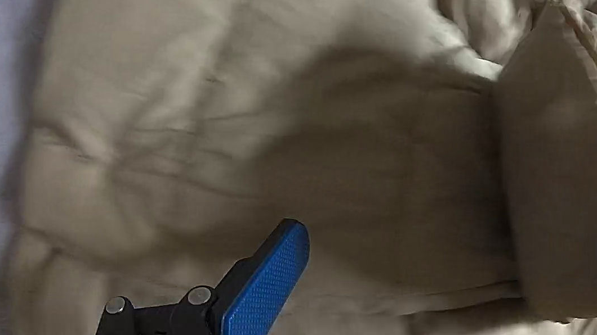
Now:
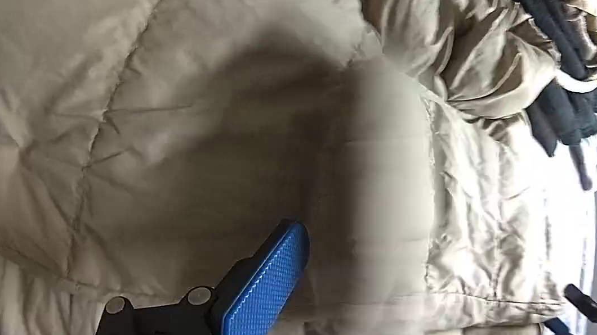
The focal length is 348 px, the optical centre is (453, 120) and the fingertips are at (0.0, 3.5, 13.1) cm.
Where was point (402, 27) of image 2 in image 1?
[478, 15]
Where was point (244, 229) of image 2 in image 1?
[337, 222]
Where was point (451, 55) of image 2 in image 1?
[531, 37]
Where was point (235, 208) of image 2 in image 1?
[329, 202]
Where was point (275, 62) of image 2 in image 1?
[355, 58]
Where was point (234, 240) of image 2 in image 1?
[327, 235]
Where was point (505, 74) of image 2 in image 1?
[589, 51]
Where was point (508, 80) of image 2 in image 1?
[593, 56]
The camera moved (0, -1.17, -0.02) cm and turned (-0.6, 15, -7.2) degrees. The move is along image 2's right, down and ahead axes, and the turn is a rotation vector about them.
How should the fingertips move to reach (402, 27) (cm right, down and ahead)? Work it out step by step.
Same point in image 1: (478, 15)
Lens distortion: small
Without the rotation = (478, 15) rotated by (0.6, -15, 7.2) degrees = (400, 8)
Shift in y = 8 − 27 = -19 px
Pixels from centre = 8 − 120 = -112 px
Depth = (focal length × move down − pixels from centre × move ahead) ÷ shift = (348 × (-1.17) − (-112) × (-0.02)) ÷ (-19) = (-407.16 − 2.24) ÷ (-19) = -409.4 ÷ (-19) = 21.5 cm
Right of the camera ≈ -3.3 cm
Down from the camera ≈ -5.9 cm
Offset = (right, down, depth) − fingertips = (-3.3, -5.9, 21.5) − (0.0, 3.5, 13.1) = (-3.3, -9.4, 8.4) cm
Between the fingers? no
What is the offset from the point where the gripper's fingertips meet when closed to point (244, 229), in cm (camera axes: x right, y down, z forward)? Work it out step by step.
Same point in image 1: (337, 222)
Lens distortion: too large to triangulate
Estimated depth ≈ 11.9 cm
Right of the camera ≈ -8.6 cm
Down from the camera ≈ 4.5 cm
Offset = (right, down, depth) − fingertips = (-8.6, 4.5, 11.9) − (0.0, 3.5, 13.1) = (-8.6, 1.0, -1.2) cm
Between the fingers? no
